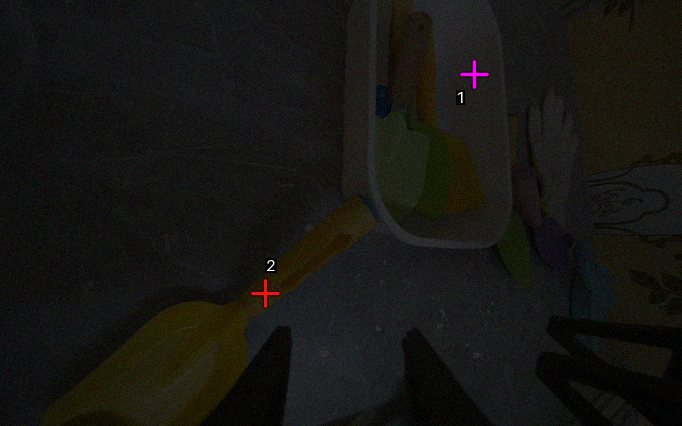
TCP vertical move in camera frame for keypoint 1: Up
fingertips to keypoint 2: 7 cm
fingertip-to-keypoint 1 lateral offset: Right by 15 cm
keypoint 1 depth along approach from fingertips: 24 cm
